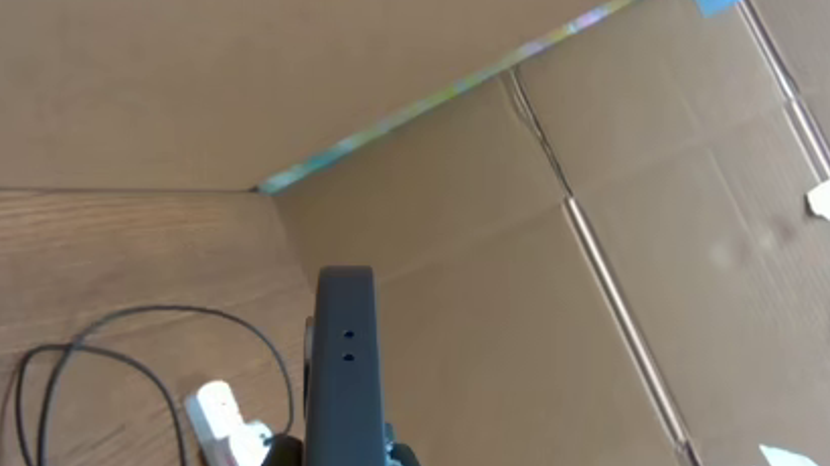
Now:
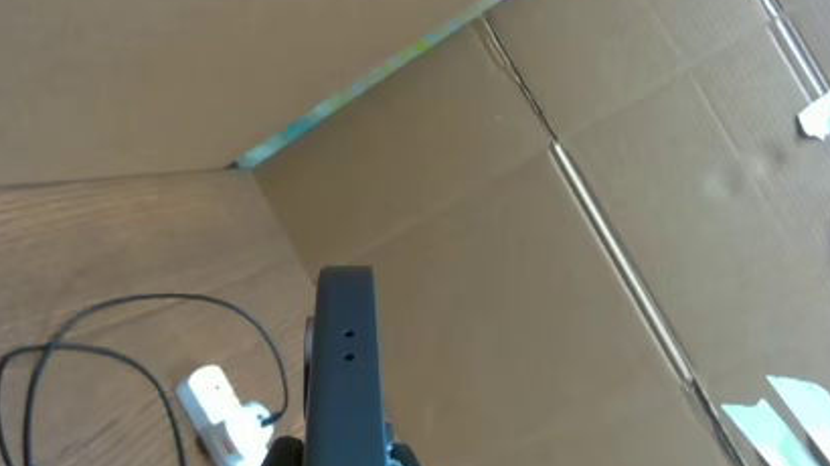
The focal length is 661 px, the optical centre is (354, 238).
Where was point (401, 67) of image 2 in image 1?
[428, 111]
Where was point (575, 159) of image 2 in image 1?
[588, 215]
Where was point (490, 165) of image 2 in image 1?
[506, 213]
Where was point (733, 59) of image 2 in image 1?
[749, 135]
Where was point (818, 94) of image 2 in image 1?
[828, 175]
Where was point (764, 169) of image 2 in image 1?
[770, 242]
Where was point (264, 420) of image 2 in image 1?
[266, 439]
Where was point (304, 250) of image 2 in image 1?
[316, 277]
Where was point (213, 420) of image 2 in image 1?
[217, 435]
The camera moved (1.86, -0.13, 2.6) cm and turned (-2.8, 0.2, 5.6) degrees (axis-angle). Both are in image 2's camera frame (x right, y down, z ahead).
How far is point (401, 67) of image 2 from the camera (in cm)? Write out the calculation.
In image 1: (428, 111)
Lens distortion: small
Without the rotation = (428, 111) rotated by (2.8, -0.2, -5.6) degrees = (412, 71)
Disparity in x = 412 - 401 = 11 px
Pixels from centre = 412 - 354 = 58 px
Depth = (focal length * move right - pixels from centre * move ahead) / disparity = (661 * 1.86 - 58 * 2.6) / 11 = (1229.46 - 150.8) / 11 = 1078.66 / 11 = 98.1 cm
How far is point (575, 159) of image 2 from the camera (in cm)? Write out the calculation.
In image 1: (588, 215)
Lens distortion: small
Without the rotation = (588, 215) rotated by (2.8, -0.2, -5.6) degrees = (581, 160)
Disparity in x = 581 - 575 = 6 px, too small to triangulate
Depth: about 92.4 cm
